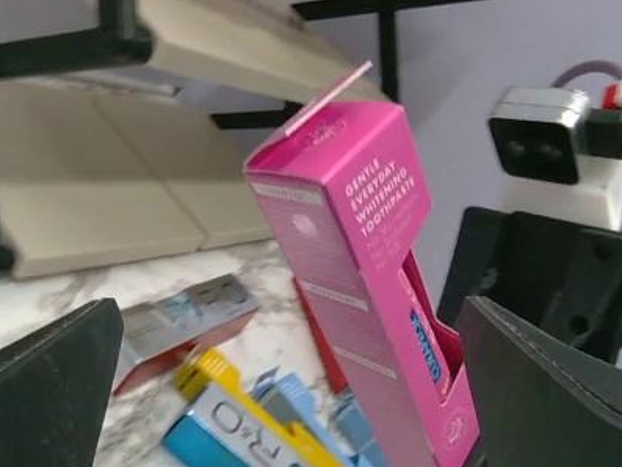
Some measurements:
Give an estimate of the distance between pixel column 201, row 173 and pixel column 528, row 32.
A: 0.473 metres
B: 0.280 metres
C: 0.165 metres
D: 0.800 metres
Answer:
A: 0.473 metres
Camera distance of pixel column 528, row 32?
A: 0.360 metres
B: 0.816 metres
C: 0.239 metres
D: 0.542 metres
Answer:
B: 0.816 metres
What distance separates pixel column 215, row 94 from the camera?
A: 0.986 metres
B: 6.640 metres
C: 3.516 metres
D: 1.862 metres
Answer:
A: 0.986 metres
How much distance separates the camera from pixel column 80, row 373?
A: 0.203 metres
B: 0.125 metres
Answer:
B: 0.125 metres
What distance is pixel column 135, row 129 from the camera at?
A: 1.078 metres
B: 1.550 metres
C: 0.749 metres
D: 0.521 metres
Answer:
C: 0.749 metres
